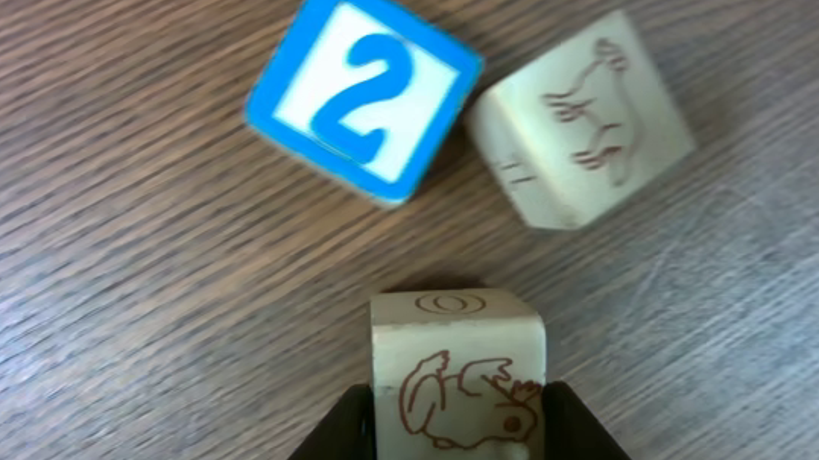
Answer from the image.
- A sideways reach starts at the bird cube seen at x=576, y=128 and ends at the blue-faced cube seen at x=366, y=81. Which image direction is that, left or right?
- left
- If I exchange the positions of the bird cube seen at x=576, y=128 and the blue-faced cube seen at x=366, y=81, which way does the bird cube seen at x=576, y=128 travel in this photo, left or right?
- left
